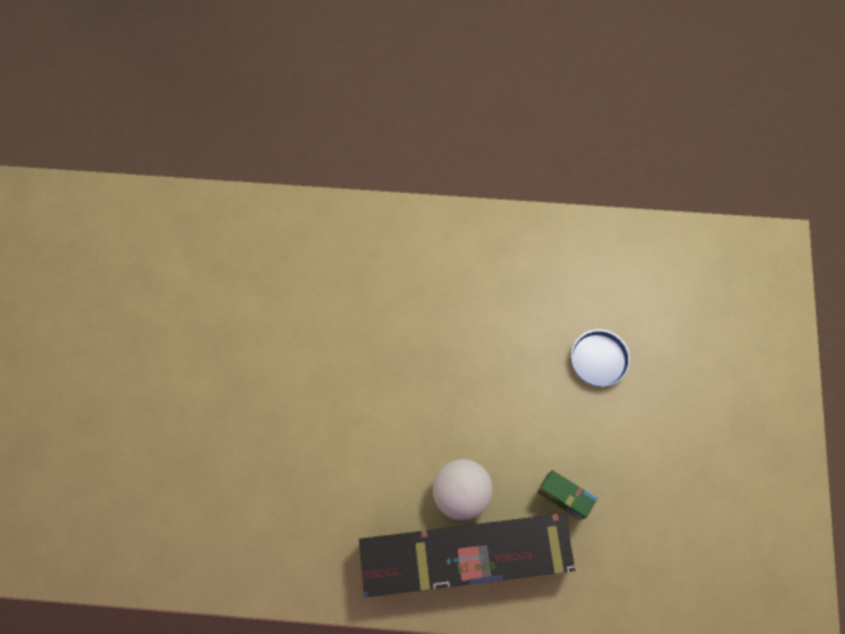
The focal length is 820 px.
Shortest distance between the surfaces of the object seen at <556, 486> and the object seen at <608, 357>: 118 mm
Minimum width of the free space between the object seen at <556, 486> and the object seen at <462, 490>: 53 mm
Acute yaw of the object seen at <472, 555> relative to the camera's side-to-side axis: 7°
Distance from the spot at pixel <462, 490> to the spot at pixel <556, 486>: 107 mm
